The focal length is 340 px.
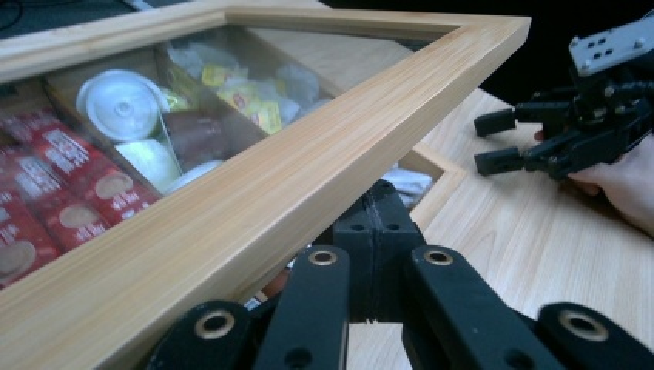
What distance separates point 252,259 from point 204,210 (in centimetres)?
1.6

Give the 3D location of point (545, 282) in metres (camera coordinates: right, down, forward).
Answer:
(0.175, 0.078, 0.267)

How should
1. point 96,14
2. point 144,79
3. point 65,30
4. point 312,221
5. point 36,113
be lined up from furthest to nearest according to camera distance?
point 96,14
point 65,30
point 144,79
point 36,113
point 312,221

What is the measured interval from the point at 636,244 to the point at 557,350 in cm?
37.3

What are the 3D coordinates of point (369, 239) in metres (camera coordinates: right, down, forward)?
(0.010, 0.013, 0.079)

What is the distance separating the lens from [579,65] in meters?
0.267

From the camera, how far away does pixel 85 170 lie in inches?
6.24

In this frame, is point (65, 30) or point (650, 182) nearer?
point (650, 182)

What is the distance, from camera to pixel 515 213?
0.311 m

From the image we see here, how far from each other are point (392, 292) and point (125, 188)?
0.434 ft

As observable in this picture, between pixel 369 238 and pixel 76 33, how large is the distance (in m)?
0.426

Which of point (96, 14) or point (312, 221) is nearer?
point (312, 221)

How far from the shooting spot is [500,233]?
0.291m

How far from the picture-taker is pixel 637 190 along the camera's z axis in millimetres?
297

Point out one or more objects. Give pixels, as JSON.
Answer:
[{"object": "glass lid", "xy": [309, 154]}]

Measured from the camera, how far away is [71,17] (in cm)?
148.4

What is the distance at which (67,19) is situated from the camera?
1.465 metres

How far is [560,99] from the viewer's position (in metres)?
0.331
